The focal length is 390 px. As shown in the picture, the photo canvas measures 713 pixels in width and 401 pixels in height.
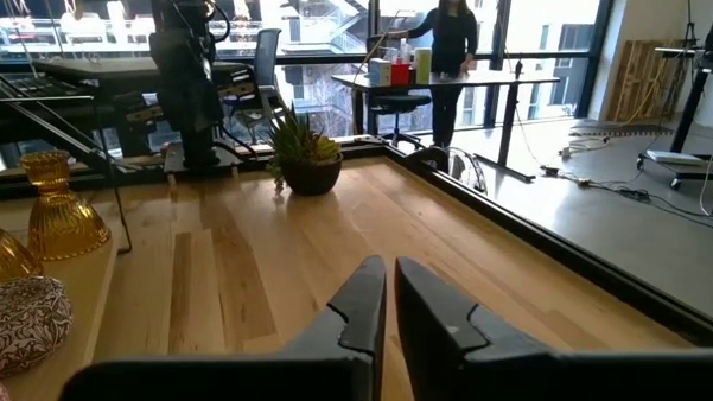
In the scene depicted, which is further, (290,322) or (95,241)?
(95,241)

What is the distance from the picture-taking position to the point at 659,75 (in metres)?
5.02

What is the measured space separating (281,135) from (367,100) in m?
2.51

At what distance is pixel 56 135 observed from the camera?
23.82 inches

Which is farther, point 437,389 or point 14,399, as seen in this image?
point 14,399

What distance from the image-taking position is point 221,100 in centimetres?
53.8

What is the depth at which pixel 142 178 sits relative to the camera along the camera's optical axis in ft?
2.19

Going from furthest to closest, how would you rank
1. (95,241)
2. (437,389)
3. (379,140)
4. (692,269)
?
1. (692,269)
2. (379,140)
3. (95,241)
4. (437,389)

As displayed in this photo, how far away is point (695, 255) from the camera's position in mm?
2073

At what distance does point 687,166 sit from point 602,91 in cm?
235.8

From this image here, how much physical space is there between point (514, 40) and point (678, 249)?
3254 millimetres

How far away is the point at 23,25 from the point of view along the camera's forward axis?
280.6 centimetres

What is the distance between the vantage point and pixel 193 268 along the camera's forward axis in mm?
424

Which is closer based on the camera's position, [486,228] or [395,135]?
[486,228]

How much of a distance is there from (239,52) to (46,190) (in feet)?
11.38

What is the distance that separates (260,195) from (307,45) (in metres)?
3.34

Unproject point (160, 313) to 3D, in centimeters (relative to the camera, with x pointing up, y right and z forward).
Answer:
(-10.6, -18.3, 35.5)

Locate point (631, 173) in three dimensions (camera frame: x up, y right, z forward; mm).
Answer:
(231, 2385, 3282)

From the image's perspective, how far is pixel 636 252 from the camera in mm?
2111

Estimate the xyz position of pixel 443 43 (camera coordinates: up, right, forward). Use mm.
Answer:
(1133, 625, 2764)

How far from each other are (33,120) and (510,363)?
2.493ft

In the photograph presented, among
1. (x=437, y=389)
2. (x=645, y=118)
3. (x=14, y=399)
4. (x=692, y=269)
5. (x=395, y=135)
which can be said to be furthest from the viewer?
(x=645, y=118)

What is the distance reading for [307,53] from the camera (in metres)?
3.61
